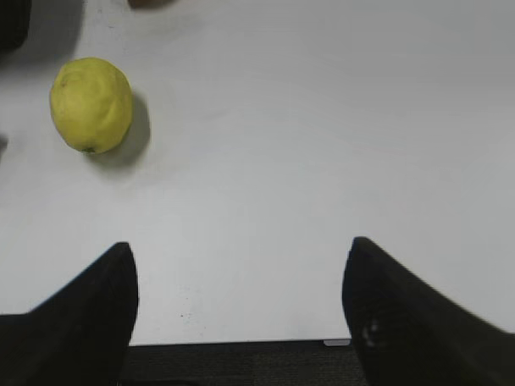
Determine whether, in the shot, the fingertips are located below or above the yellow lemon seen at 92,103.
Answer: below
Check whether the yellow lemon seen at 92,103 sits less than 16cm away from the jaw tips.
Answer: no
